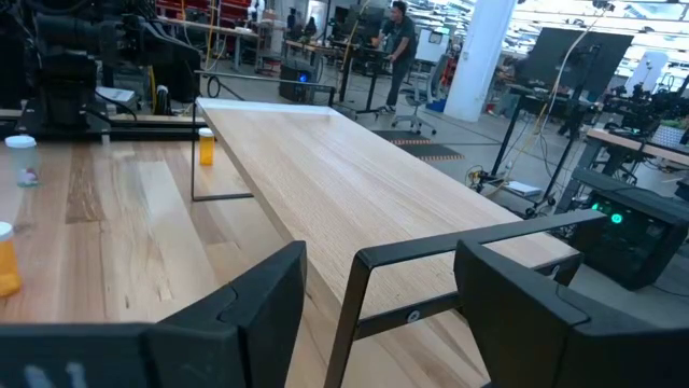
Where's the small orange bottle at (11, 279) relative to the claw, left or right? Left
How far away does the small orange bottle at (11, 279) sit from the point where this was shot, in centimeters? 29.9 centimeters
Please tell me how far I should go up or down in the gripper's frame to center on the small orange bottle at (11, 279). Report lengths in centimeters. 11.9 centimeters down
